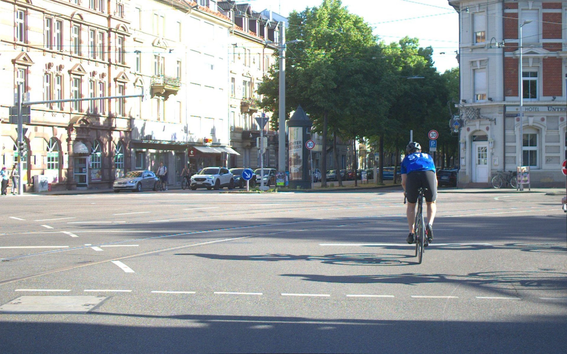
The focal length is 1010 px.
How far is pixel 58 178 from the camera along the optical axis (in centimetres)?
6583

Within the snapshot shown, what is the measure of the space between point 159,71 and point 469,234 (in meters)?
62.9

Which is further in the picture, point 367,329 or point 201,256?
point 201,256

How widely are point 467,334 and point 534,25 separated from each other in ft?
169

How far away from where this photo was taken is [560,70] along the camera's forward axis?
57502 mm

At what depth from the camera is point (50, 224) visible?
22.1 metres

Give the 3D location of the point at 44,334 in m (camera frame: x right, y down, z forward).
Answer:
(-1.93, 1.30, 8.23)

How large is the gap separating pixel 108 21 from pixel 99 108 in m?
6.32

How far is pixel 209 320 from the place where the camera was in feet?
30.1

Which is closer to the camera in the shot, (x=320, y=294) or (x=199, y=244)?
(x=320, y=294)

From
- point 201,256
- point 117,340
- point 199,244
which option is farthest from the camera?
point 199,244

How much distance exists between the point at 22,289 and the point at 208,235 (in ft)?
25.7

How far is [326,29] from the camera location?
6791 centimetres

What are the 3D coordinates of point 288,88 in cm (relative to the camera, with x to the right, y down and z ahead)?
(40, -517, 6170)

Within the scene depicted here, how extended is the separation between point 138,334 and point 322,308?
7.42 ft

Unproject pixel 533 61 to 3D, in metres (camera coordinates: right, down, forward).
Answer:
(14.31, -6.35, 57.52)

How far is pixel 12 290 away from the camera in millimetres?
10941

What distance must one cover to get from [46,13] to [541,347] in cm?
5888

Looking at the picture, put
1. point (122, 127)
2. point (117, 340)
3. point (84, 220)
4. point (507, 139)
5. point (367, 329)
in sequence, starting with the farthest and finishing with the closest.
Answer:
point (122, 127), point (507, 139), point (84, 220), point (367, 329), point (117, 340)

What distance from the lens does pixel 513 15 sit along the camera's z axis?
57.4 metres

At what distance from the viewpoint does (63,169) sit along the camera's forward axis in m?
66.4

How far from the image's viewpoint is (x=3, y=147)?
2322 inches

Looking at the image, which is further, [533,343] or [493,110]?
[493,110]
